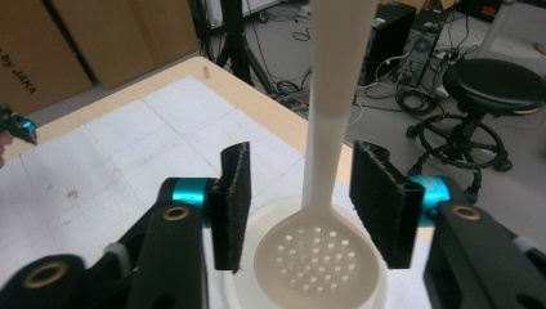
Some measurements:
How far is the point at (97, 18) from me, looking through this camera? ~1549 millimetres
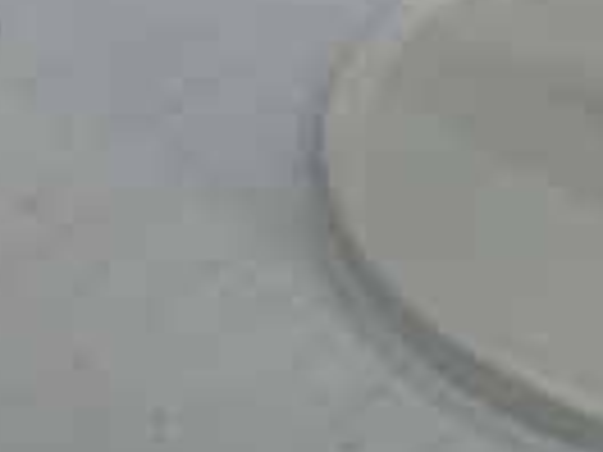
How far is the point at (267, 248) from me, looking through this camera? ~257 millimetres
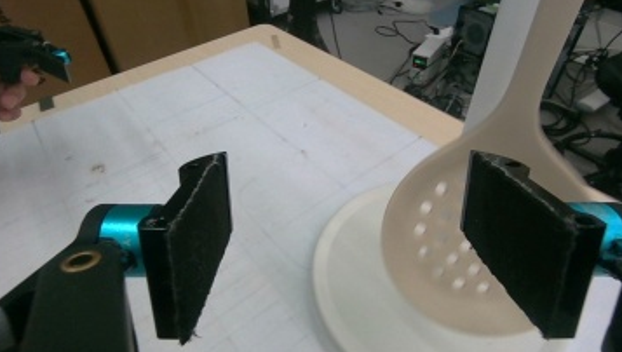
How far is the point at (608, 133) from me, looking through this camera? ~1215 millimetres
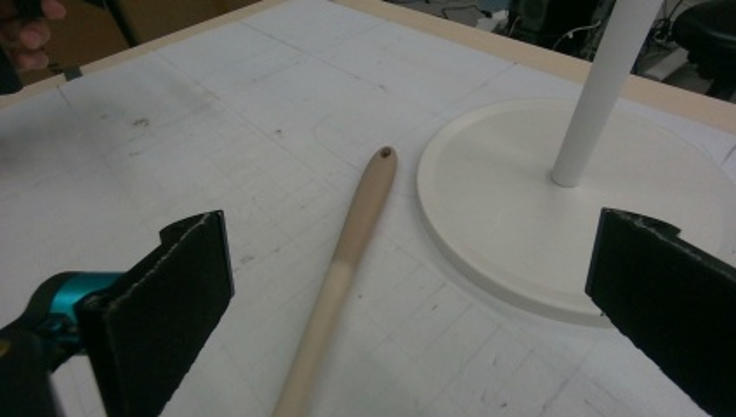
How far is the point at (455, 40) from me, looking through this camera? ~448 millimetres
